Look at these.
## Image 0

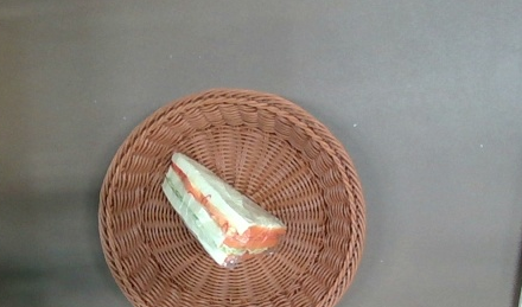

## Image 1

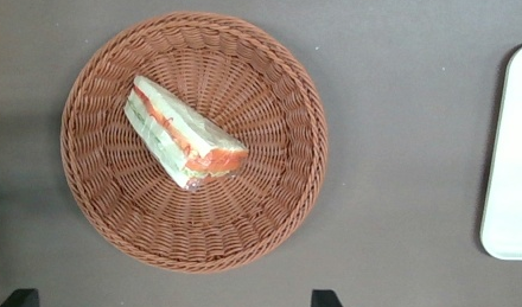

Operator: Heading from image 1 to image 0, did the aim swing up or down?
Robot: Up
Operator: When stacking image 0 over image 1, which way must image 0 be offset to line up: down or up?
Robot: Up
